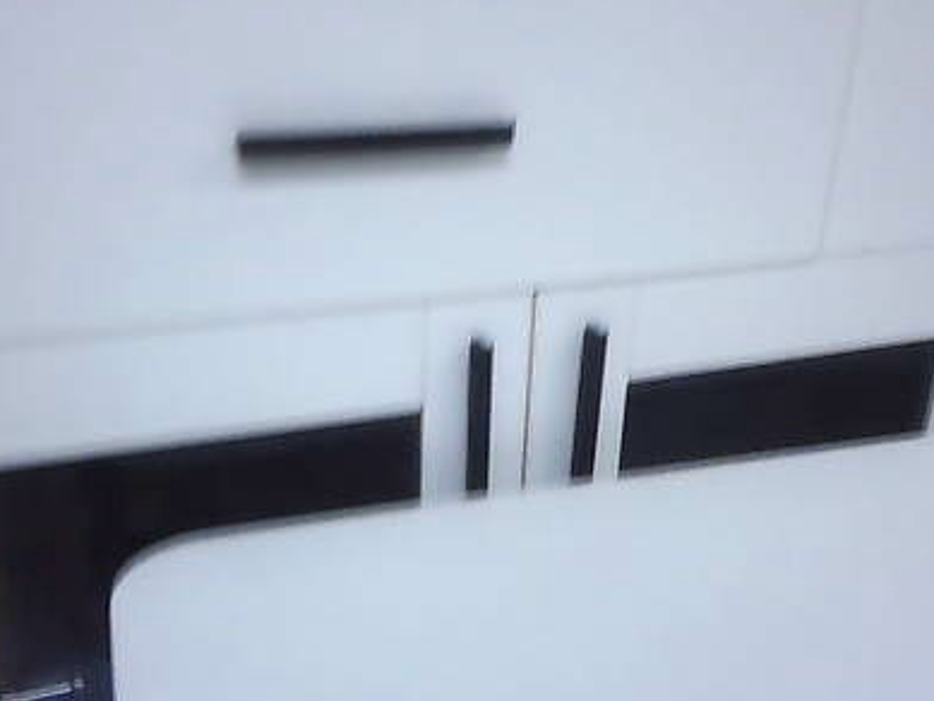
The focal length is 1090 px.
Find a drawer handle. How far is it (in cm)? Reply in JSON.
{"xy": [447, 135], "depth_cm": 57.2}
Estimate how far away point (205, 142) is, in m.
0.55
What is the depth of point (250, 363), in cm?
60.4
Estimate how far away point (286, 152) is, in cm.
54.8
